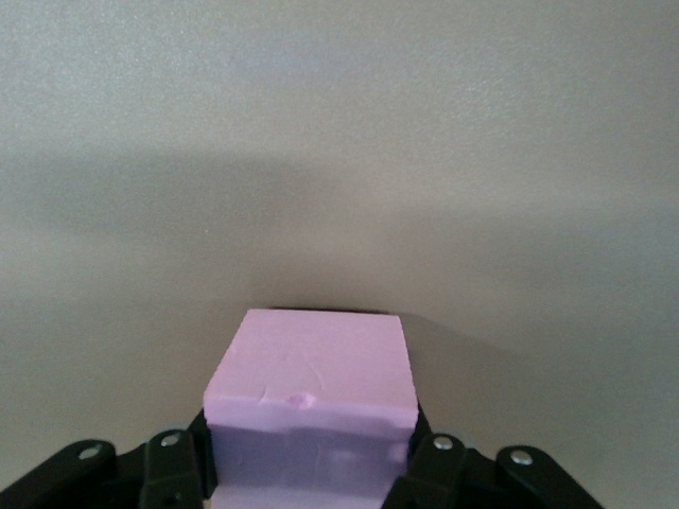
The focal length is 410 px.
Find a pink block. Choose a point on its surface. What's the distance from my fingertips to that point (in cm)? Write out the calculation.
Where the fingertips would meet: pixel (317, 414), depth: about 16.4 cm
Pink block: pixel (312, 400), depth: about 11.7 cm
Forward = object depth - fingertip depth = 11.7 - 16.4 = -4.7 cm
Right of the fingertips: about 0.2 cm
Down from the fingertips: about -2.2 cm
Distance = sqrt(forward^2 + right^2 + down^2) = sqrt((-4.7)^2 + 0.2^2 + (-2.2)^2) = 5.2 cm
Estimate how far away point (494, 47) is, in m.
0.148
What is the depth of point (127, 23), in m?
0.150
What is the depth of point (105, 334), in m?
0.185
